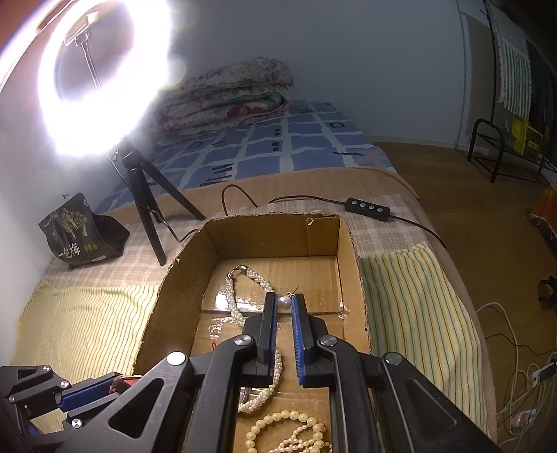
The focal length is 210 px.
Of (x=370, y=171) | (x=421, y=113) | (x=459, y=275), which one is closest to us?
(x=459, y=275)

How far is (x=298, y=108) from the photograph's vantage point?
3.400ft

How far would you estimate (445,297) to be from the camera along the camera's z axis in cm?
17.9

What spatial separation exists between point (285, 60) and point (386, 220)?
1343 mm

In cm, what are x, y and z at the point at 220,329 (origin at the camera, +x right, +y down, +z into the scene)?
(-6.3, 9.2, 20.6)

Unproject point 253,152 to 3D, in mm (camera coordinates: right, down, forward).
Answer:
(-81, -270, 605)

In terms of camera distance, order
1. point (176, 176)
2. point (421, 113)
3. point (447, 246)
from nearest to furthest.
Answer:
point (176, 176) → point (447, 246) → point (421, 113)

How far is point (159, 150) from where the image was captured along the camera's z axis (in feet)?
3.019

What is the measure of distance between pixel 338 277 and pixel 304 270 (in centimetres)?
4.0

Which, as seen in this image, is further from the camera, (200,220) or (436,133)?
(436,133)

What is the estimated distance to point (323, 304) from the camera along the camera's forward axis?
0.685 feet

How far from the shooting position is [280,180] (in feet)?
1.363

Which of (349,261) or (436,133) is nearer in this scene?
(349,261)

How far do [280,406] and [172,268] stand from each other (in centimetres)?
16.8

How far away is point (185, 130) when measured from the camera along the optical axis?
884 mm

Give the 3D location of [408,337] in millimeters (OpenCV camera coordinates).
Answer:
(124, 93, 165)

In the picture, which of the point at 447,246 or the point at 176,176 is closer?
the point at 176,176

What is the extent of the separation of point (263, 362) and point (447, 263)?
291mm

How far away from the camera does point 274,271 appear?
0.818 feet

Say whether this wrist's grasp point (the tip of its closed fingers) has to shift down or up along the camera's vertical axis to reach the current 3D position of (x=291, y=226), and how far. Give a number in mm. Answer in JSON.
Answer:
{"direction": "up", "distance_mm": 54}

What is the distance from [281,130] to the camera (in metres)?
0.736

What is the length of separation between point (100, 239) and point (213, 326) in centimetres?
29.4

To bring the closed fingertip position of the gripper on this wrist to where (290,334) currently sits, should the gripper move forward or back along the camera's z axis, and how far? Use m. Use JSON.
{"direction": "forward", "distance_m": 0.065}

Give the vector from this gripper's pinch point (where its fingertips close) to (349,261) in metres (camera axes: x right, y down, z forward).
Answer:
(0.062, -0.019, 0.059)

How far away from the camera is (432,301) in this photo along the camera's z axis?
18.1cm

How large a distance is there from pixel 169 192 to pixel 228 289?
205mm

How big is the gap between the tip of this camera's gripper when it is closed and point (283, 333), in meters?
0.084
